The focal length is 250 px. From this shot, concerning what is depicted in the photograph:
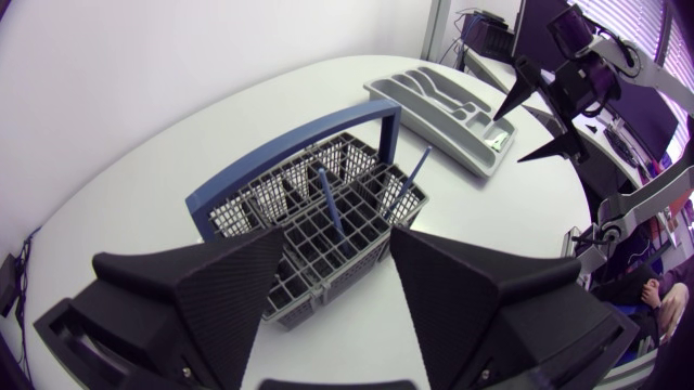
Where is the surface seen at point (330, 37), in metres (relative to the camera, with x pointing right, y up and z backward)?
(-0.023, 0.489, -0.763)

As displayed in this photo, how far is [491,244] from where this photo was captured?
35.0 centimetres

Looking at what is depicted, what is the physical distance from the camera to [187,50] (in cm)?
45.8

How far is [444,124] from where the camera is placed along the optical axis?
20.68 inches

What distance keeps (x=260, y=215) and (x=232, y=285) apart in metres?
0.195

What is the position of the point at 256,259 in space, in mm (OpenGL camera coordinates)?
(-28, -28, -78)

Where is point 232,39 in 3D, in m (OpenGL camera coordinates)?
(-0.274, 0.362, -0.533)

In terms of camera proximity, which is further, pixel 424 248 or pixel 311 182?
pixel 311 182

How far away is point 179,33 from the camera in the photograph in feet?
1.359

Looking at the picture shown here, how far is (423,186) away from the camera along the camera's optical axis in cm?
42.9

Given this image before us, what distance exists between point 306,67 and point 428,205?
1.926 feet

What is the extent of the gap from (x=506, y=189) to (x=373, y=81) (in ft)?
1.309

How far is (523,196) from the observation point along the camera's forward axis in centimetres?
42.2

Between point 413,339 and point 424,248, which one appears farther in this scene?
point 413,339

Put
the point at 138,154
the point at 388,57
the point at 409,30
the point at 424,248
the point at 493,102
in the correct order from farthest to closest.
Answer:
the point at 409,30
the point at 388,57
the point at 493,102
the point at 138,154
the point at 424,248

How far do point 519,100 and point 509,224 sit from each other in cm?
24.2

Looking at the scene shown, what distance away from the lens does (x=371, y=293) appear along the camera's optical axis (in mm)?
302

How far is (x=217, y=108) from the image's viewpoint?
57.6 cm

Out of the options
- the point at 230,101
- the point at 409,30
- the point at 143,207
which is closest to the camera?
the point at 143,207

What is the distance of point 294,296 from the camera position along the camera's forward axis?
0.202m

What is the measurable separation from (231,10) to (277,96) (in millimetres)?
272

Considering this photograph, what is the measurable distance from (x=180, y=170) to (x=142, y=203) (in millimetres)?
107

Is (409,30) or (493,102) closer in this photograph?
(493,102)
